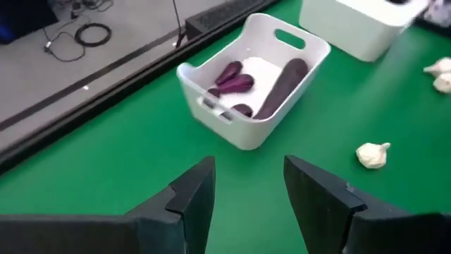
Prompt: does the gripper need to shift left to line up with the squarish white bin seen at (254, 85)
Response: No

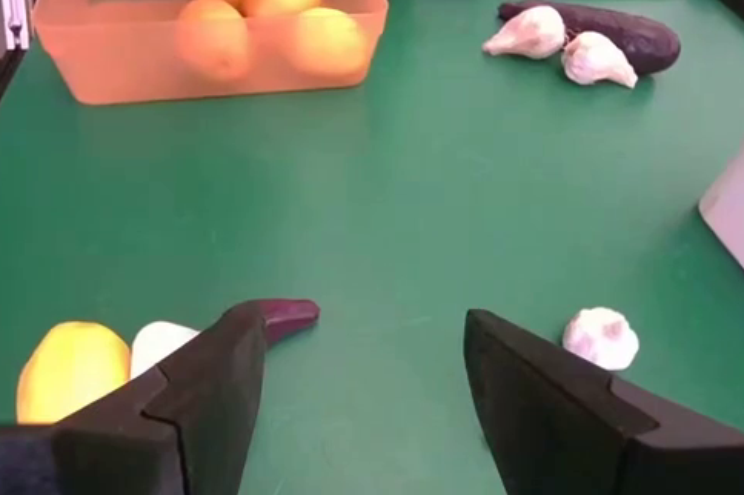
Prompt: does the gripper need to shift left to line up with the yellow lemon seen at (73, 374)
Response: Yes

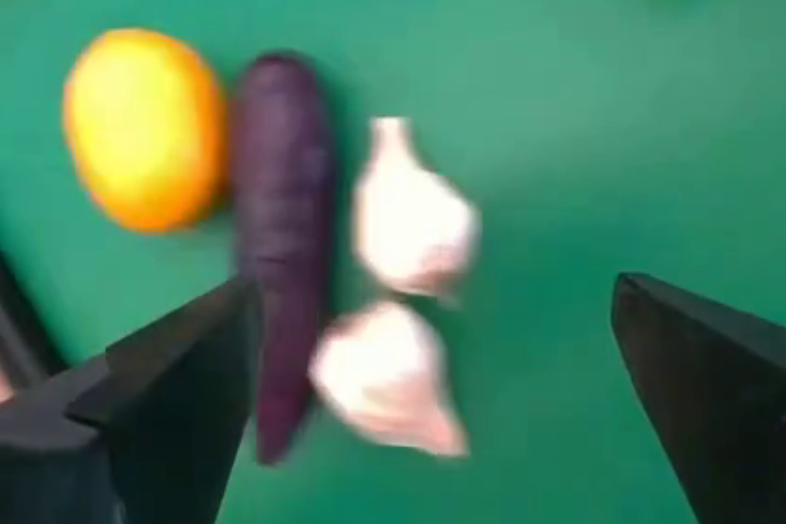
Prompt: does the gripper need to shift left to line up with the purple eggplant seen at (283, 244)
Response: Yes

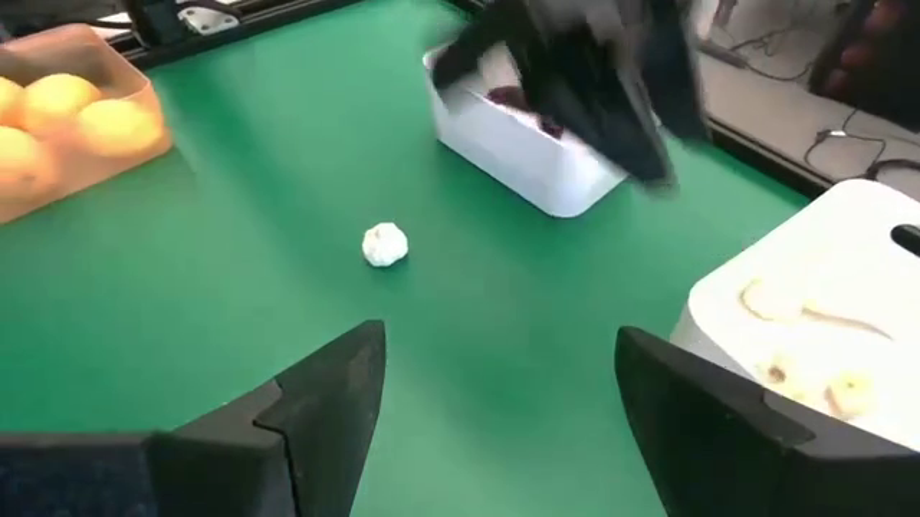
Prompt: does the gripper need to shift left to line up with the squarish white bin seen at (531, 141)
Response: No

